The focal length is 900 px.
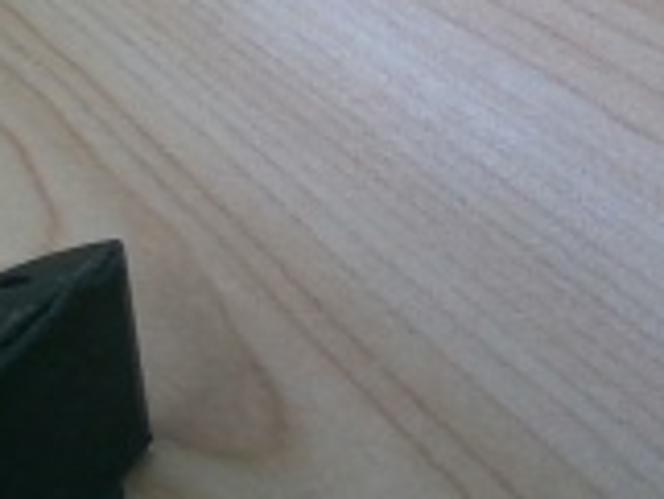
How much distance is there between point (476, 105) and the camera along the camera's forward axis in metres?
0.113

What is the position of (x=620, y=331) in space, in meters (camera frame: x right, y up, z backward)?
(0.033, -0.009, -0.098)

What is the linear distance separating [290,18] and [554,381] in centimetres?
6.1

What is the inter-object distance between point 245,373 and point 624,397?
0.042 metres

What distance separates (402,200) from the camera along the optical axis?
4.29 inches

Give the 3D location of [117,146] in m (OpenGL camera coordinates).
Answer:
(-0.026, 0.013, -0.118)

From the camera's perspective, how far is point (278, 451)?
9.9 cm

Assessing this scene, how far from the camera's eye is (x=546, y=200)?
0.106 m

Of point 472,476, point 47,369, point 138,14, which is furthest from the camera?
point 138,14

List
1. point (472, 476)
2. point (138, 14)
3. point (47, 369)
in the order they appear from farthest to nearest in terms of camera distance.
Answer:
point (138, 14), point (472, 476), point (47, 369)

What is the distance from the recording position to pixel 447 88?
0.114 m

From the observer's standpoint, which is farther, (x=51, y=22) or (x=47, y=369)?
(x=51, y=22)

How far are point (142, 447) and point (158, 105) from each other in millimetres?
44

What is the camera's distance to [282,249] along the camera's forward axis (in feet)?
0.357

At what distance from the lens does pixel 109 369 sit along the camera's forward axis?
0.083 meters

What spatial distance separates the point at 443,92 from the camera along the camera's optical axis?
0.375 ft

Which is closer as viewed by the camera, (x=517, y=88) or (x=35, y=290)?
(x=35, y=290)

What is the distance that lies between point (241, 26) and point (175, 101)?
14 mm

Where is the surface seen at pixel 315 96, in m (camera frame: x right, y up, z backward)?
(-0.002, 0.020, -0.117)

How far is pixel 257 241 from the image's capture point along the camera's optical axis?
4.33 inches

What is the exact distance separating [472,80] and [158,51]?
4.2 centimetres

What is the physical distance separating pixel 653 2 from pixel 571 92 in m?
0.019

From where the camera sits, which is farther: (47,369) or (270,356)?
(270,356)
